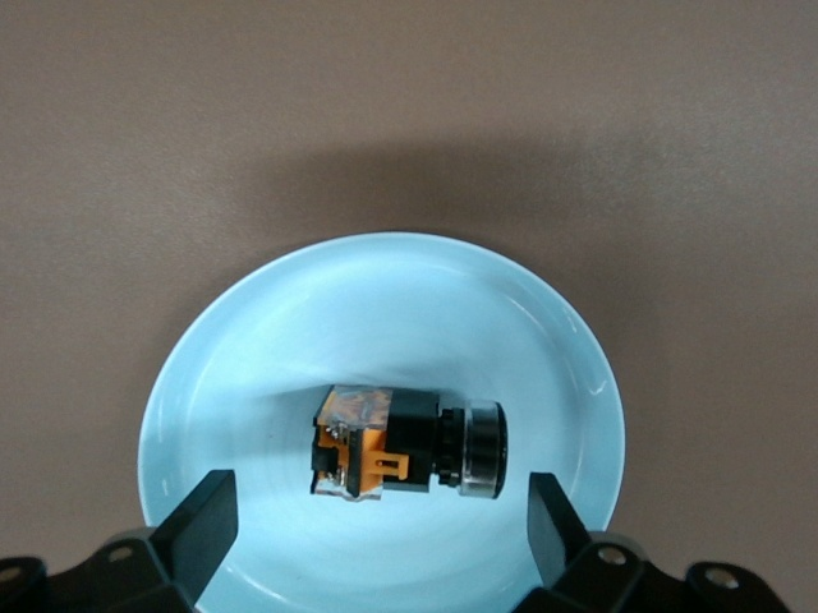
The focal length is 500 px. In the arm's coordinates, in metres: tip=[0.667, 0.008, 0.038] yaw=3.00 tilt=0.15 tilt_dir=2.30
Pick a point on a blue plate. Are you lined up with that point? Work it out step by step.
Blue plate: pixel (422, 312)
Where the gripper would land: (381, 490)
Offset right in the picture ≈ 0.019 m
Offset up in the picture ≈ 0.056 m
Picture right, in the arm's axes = (cos(yaw), sin(yaw)) = (cos(3.00), sin(3.00)) = (-0.990, 0.141)
Picture up, in the arm's axes = (-sin(yaw), cos(yaw)) = (-0.141, -0.990)
Move = offset right × picture right + offset up × picture up = 0.019 × (-0.990, 0.141) + 0.056 × (-0.141, -0.990) = (-0.027, -0.053) m
Target = tip + move = (0.667, 0.008) + (-0.027, -0.053) = (0.640, -0.045) m
Distance to move = √((-0.027)² + (-0.053)²) = 0.059 m
Lined up (within 0.02 m)? 0.059 ≥ 0.02, so no
